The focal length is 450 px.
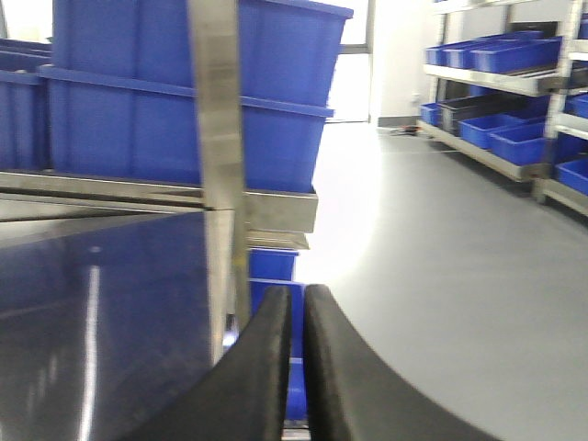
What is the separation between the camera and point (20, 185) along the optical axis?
728 mm

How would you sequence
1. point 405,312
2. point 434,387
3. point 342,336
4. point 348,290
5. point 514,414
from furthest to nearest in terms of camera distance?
point 348,290 > point 405,312 > point 434,387 > point 514,414 > point 342,336

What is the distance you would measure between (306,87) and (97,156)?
1.209 ft

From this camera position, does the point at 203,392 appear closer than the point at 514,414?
Yes

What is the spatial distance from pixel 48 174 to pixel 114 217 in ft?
0.478

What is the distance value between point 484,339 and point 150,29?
5.037 feet

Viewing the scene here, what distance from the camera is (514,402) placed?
1.384 metres

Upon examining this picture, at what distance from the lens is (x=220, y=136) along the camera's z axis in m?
0.678

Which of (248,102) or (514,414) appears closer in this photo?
(248,102)

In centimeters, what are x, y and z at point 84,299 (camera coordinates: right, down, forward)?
(-21.1, 9.7, 46.5)

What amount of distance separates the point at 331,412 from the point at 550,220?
2.990 metres

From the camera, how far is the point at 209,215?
27.37 inches

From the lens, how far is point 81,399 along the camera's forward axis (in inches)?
13.18

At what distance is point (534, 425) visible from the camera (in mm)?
1303

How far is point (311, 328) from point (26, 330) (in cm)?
41.4

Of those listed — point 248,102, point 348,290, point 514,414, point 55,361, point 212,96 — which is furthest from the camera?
point 348,290

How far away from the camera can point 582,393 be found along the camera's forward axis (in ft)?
4.626

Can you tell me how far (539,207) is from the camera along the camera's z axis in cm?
285.5

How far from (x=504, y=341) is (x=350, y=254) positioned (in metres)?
0.864

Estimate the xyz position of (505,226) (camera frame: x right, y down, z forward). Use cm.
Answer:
(120.9, 12.5, 260.0)

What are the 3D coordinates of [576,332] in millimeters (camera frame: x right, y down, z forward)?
(1052, 475, 1700)

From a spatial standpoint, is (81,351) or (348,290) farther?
(348,290)

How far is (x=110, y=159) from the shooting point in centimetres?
77.3
